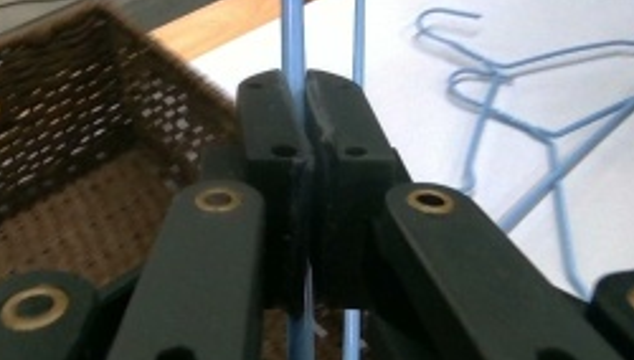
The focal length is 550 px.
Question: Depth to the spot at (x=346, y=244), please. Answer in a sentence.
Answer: I'd say 90 mm.

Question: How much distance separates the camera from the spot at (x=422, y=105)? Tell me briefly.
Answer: Approximately 482 mm.

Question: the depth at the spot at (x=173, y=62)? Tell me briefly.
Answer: 318 mm, roughly.

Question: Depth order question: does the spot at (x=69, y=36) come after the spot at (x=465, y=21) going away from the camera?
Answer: no

